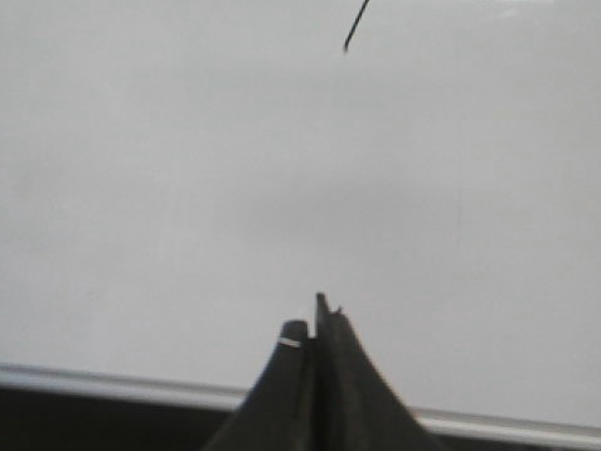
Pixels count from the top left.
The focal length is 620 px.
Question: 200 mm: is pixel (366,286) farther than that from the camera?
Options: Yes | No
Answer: Yes

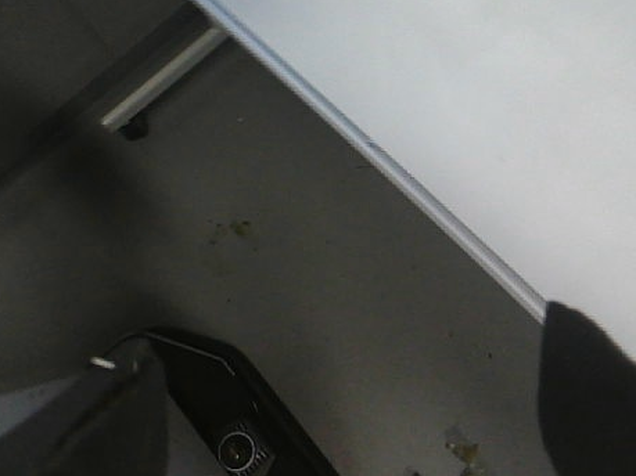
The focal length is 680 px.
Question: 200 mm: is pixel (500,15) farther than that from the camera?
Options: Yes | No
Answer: Yes

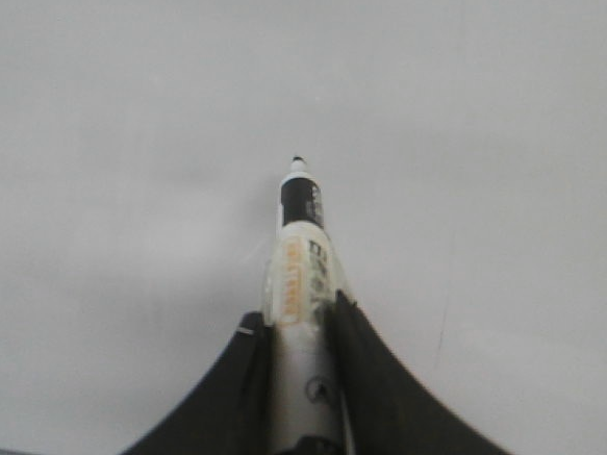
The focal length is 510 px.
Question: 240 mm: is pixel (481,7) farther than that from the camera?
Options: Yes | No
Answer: No

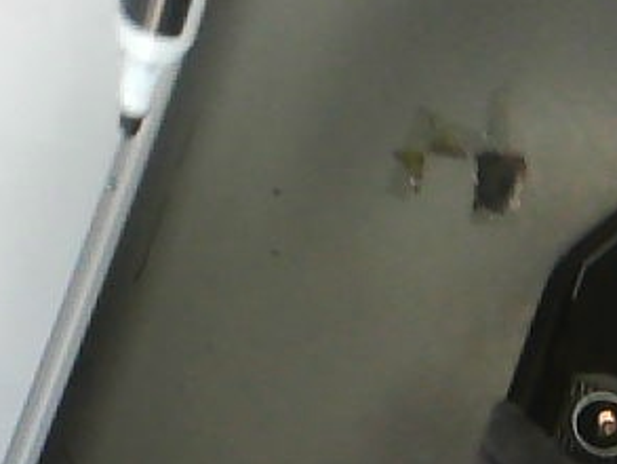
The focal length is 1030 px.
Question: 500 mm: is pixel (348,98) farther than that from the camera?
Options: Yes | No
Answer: Yes

